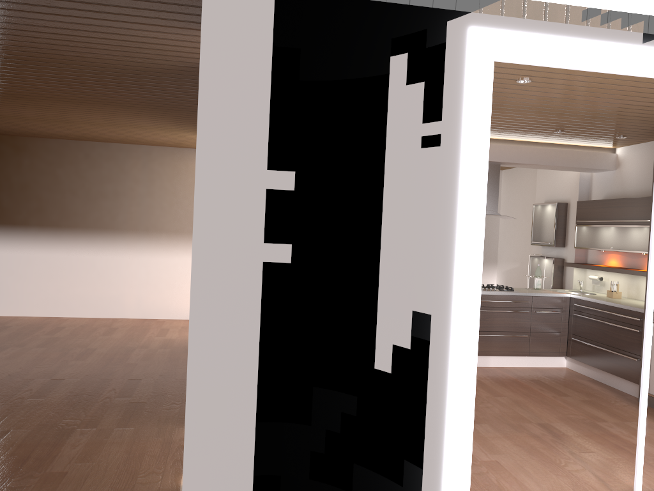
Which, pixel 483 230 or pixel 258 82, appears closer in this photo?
pixel 258 82

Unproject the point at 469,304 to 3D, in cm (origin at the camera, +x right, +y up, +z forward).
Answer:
(75, -31, 300)

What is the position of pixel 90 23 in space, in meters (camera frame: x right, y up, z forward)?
(-1.41, 1.32, 3.37)

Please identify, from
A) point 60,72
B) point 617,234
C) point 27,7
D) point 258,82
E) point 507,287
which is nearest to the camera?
point 258,82

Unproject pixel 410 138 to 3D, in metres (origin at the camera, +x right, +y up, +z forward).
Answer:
(0.43, 0.55, 2.89)

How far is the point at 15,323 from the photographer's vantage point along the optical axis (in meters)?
7.97

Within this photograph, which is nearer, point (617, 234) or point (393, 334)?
point (393, 334)

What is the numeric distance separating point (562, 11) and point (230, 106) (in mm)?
1829

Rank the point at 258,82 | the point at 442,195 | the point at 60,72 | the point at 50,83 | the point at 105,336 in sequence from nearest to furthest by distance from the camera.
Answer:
the point at 258,82 → the point at 442,195 → the point at 60,72 → the point at 50,83 → the point at 105,336

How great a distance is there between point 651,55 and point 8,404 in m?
5.17

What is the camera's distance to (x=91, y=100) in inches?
221

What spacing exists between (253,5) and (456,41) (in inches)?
41.1

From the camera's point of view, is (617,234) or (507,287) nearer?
(617,234)

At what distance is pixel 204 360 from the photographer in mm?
2756

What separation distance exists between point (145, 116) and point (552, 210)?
5.35 meters

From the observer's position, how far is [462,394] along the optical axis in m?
3.00

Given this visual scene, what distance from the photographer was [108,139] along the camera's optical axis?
8350 mm

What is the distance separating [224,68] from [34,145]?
23.0 feet

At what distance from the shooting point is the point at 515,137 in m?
6.54

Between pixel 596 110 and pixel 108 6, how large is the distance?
403cm

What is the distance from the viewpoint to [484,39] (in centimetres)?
294

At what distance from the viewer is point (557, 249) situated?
7806 millimetres

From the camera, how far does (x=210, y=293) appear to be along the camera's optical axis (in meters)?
2.75
